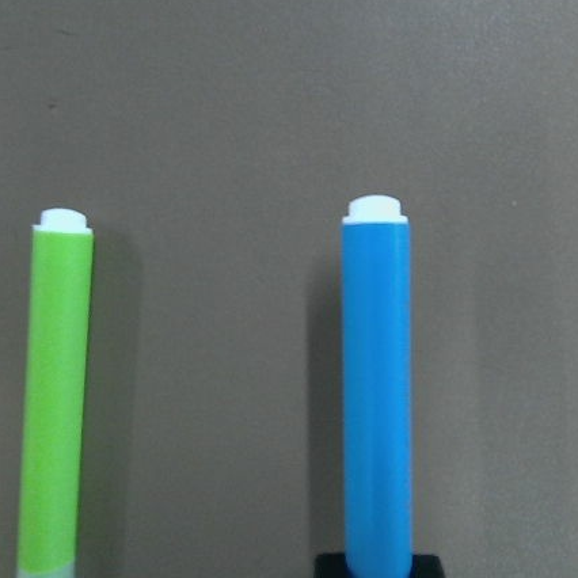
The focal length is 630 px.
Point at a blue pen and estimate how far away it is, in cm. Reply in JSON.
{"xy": [375, 265], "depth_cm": 15.0}
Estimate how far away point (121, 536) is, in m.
0.19
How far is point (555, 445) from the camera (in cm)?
18.7
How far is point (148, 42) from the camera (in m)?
0.19
